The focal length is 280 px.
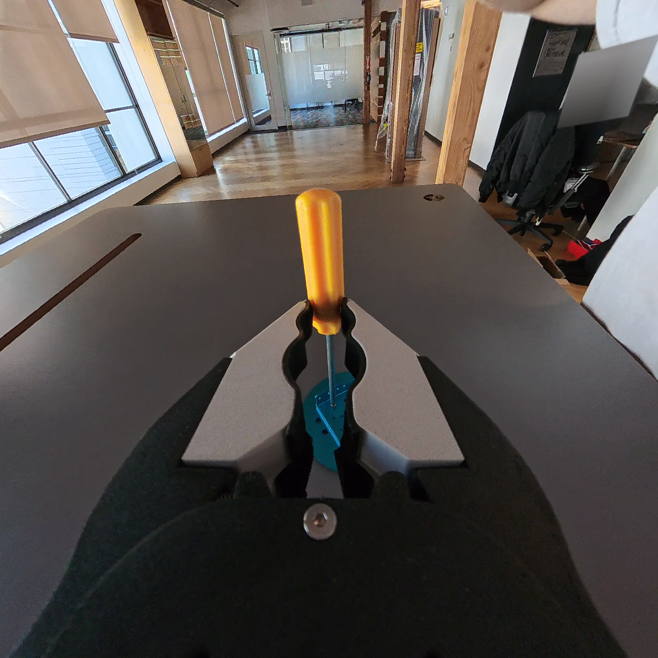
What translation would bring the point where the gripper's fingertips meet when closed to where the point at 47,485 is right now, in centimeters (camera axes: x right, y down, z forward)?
(-18.5, 11.7, 2.9)

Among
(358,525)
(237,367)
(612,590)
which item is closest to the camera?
(358,525)

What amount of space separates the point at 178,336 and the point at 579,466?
13.05 inches

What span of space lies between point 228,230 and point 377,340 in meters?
0.444

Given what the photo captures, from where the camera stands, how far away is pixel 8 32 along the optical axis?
2.808 m

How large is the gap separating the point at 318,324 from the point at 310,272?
29mm

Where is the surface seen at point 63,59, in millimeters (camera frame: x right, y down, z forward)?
(-3200, -3254, 3332)

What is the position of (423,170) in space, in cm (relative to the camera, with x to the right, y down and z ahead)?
(146.9, -247.0, 431.1)

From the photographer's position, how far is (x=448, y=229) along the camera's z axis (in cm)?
40.4

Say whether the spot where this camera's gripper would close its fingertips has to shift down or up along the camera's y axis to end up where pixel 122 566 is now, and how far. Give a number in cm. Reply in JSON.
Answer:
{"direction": "down", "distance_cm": 5.3}

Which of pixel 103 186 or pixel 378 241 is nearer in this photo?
pixel 378 241

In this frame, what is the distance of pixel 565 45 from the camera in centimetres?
317.5

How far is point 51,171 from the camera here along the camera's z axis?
335.1 cm

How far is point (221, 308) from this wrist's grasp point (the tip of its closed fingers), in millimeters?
197

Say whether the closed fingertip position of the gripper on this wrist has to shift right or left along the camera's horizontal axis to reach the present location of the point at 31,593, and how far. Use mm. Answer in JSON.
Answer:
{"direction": "left", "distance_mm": 153}

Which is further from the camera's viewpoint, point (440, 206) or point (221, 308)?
point (440, 206)

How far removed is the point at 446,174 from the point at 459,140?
225 mm

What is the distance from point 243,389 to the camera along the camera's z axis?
83 mm

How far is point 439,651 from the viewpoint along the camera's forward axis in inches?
1.46

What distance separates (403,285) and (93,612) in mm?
308

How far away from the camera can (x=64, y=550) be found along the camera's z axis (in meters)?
0.155

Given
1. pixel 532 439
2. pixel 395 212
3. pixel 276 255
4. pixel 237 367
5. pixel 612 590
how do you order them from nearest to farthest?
pixel 237 367 → pixel 612 590 → pixel 532 439 → pixel 276 255 → pixel 395 212

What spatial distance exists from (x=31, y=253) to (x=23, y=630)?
1.838 feet

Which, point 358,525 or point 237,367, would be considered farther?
point 237,367

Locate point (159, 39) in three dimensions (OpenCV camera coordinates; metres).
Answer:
(-2.750, -4.687, 4.470)

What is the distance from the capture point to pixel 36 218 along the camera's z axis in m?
3.148

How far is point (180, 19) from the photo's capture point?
4.938 m
